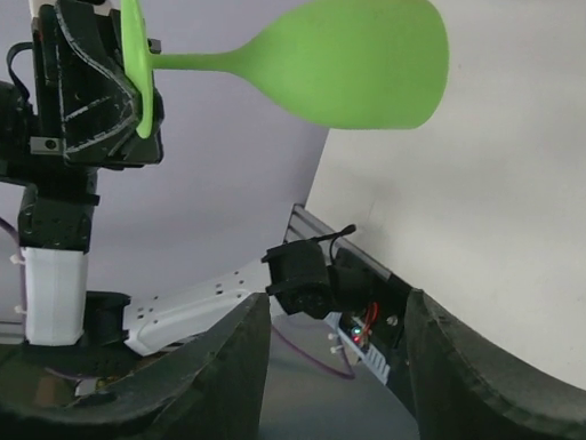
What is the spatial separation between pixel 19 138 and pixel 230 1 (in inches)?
20.38

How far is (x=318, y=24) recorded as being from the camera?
266mm

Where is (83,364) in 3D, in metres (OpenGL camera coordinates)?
(-0.244, -0.170, -0.601)

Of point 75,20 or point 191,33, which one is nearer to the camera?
point 75,20

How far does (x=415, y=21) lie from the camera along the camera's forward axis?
27.2 cm

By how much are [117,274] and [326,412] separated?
43.8 cm

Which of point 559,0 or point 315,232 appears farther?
point 315,232

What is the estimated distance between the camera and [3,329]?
868mm

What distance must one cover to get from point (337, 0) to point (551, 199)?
293mm

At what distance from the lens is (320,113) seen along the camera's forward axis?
28.2 centimetres

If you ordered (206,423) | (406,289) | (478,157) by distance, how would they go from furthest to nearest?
1. (406,289)
2. (478,157)
3. (206,423)

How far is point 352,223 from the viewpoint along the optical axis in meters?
0.756

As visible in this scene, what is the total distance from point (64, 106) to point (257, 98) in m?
0.569

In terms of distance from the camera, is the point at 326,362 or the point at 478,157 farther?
the point at 326,362

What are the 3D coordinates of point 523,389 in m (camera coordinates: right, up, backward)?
(0.035, -0.025, -0.070)

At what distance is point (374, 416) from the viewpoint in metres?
0.621

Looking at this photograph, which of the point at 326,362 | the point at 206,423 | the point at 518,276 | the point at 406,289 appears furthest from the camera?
the point at 326,362

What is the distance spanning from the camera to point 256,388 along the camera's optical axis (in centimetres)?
11.9

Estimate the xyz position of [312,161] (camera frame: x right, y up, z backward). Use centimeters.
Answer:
(4.0, 11.0, -94.4)

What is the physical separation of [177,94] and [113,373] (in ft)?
1.435

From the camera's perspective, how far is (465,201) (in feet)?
1.794

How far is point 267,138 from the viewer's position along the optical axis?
896mm

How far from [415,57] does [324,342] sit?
56.7cm
